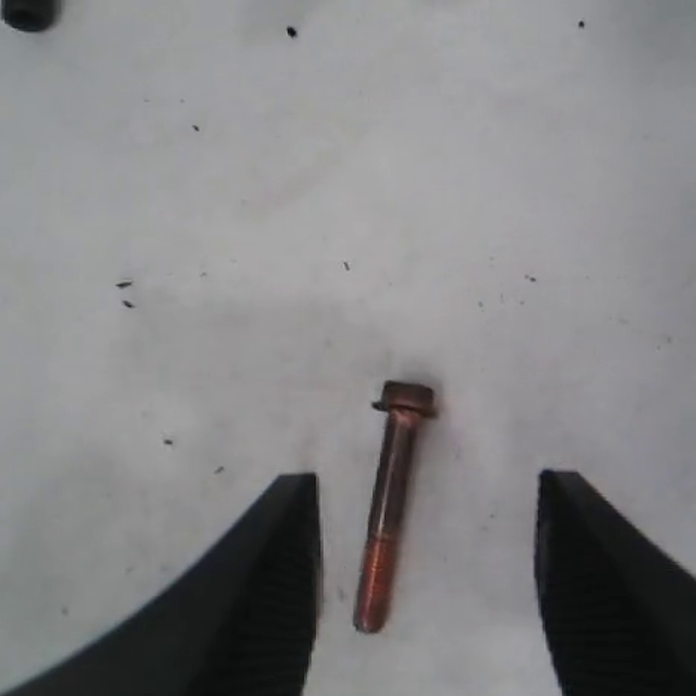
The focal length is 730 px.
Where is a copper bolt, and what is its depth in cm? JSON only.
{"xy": [406, 401], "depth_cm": 22.2}
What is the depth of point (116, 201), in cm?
29.1
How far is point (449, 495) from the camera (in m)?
0.228
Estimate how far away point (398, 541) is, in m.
0.228
